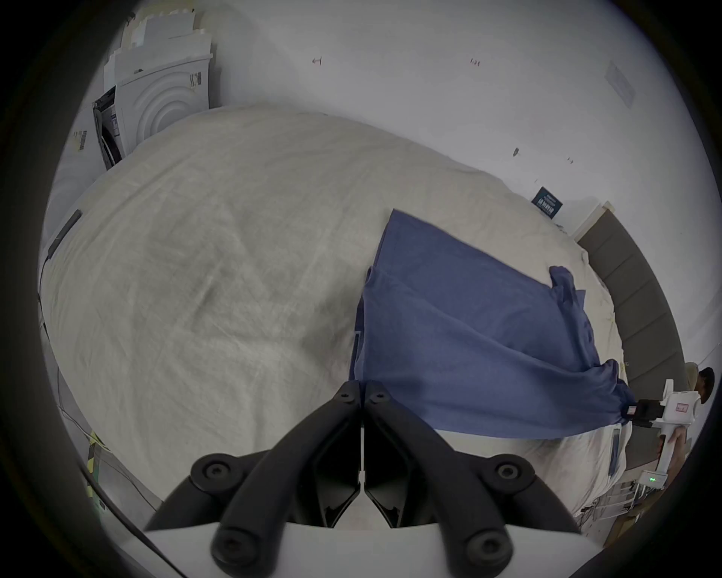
In the comparison between the surface at [287, 190] and the surface at [430, 191], the closer to the camera is the surface at [287, 190].
In this image, the depth of the surface at [419, 283] is roughly 29 centimetres.
The distance between the lens and the surface at [314, 189] is 35 centimetres.
Measured from the camera, the farther of the surface at [267, 388] and the surface at [242, 239] is the surface at [242, 239].
The surface at [495, 441] appears at a camera distance of 20 centimetres.
A straight line from the surface at [287, 190] to the surface at [430, 191] would be 32 centimetres long.
